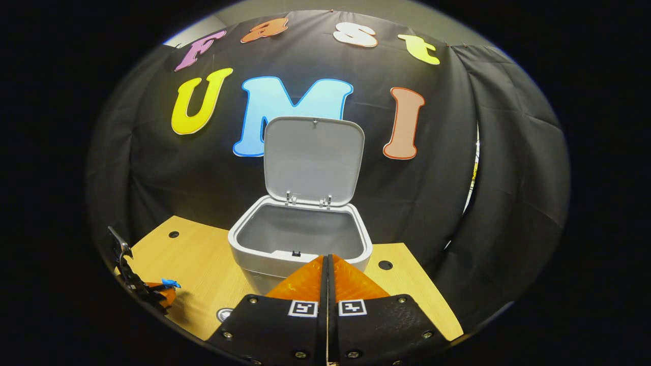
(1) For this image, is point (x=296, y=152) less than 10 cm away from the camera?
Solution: No.
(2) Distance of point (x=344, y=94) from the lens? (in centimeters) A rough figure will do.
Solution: 42 cm.
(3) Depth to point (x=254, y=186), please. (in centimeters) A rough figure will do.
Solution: 50 cm.
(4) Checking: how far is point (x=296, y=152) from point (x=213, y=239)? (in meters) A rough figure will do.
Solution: 0.53 m.
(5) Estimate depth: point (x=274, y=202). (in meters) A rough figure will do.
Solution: 0.34 m.
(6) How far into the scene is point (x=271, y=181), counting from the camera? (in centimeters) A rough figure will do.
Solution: 33 cm.
